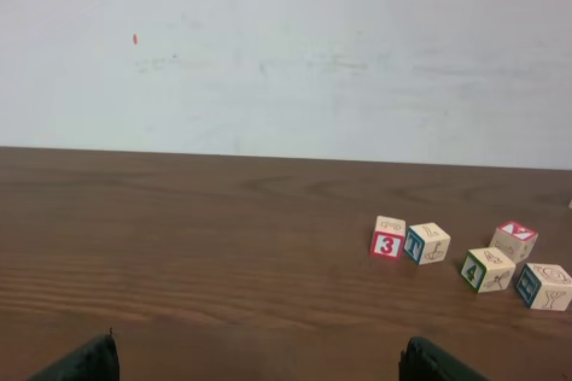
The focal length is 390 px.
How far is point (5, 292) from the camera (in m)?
0.345
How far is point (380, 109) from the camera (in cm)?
55.5
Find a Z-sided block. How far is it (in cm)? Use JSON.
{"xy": [546, 287], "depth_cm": 32.9}
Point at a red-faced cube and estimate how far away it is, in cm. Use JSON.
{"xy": [391, 227], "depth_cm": 39.7}
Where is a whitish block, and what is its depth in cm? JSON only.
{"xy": [429, 241], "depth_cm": 37.7}
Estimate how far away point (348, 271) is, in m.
0.382
